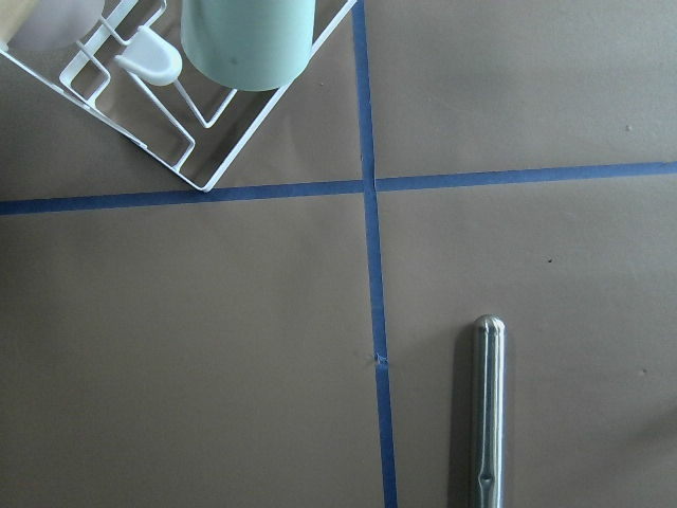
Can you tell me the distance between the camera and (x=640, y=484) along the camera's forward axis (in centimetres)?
38.3

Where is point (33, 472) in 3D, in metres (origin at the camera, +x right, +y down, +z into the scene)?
(-0.225, 0.159, 0.360)

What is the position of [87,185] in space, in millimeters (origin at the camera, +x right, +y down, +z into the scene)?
(-185, -52, 361)

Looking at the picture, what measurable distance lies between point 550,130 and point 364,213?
0.516ft

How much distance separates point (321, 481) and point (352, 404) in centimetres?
6.2

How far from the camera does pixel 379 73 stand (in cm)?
37.2

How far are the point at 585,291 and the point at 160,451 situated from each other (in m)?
0.344

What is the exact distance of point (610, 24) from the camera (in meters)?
0.380

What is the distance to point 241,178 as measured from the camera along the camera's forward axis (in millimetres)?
367

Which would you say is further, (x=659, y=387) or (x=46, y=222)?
(x=659, y=387)

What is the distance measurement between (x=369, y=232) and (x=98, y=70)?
231mm

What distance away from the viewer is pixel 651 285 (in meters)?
0.383

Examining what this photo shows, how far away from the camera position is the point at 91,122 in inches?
14.20

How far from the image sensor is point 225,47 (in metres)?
0.253

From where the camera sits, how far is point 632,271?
38.2cm

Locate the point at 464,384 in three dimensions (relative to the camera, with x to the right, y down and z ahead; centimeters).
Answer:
(9.6, 9.7, 37.5)

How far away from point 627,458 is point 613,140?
248 mm

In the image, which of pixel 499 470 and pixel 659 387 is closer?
pixel 499 470

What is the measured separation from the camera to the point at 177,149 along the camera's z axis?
0.363m

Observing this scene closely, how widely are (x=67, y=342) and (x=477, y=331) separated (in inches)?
11.89
